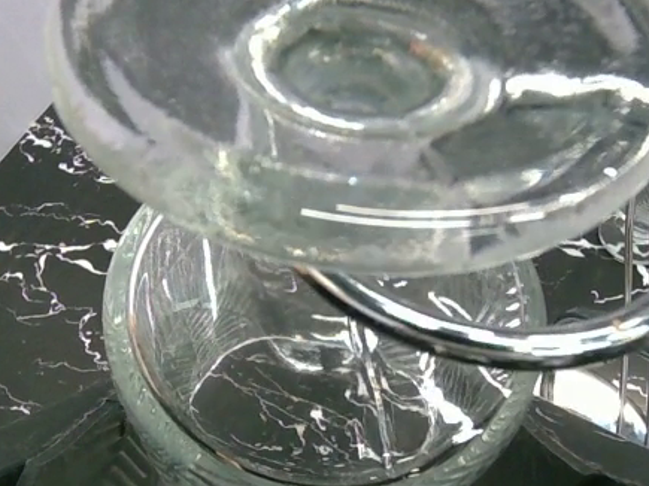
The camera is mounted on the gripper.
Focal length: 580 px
Query: how far is it the spot at pixel 17,345 to the spot at pixel 42,99
Answer in mm.
Result: 319
Query: What distance separates the spot at pixel 78,363 from the spot at pixel 603,266, in mm?
Result: 411
Query: Tell me which of the spot at pixel 72,224 and the spot at pixel 42,99 is more distant from the lens.
Result: spot at pixel 42,99
Query: I need to know: is the spot at pixel 17,345 over 200 mm from the camera? True or false?
Result: True.
Query: Tell me the distance from the viewpoint to the spot at pixel 5,21. Answer in mm.
Result: 591
Query: Given 400 mm, is the spot at pixel 0,30 nearer the camera than that? True or false?
Result: False.
Query: Tell me how far into the scene the spot at pixel 78,363 sits, measured from the camera. Answer in mm.
Result: 441
